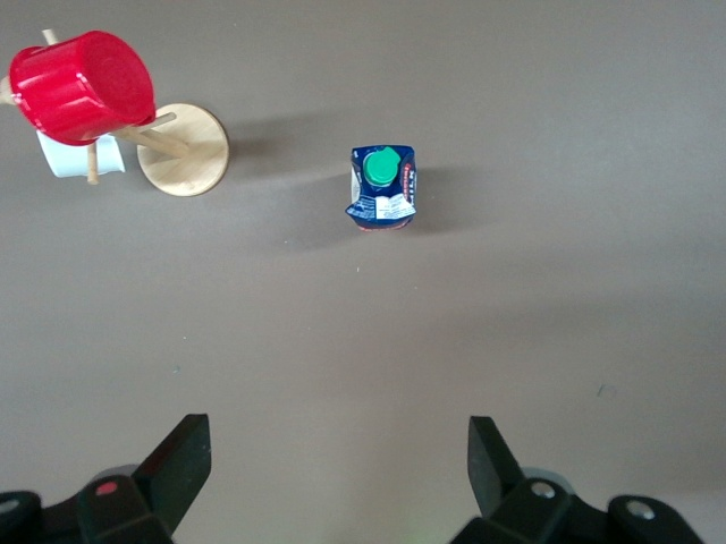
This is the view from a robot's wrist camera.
Q: Is the point at (623, 266) less than 1 m out from the lens? (Y/N)
A: Y.
Q: Camera distance of the point at (10, 359) in m?
A: 0.65
Q: Find the depth of the point at (230, 476). (Unit: m)
A: 0.67
Q: Tell me the distance between the camera and the point at (66, 447). (Unit: m)
A: 0.67
Q: Let me know the depth of the point at (398, 238). (Unit: m)
A: 0.61
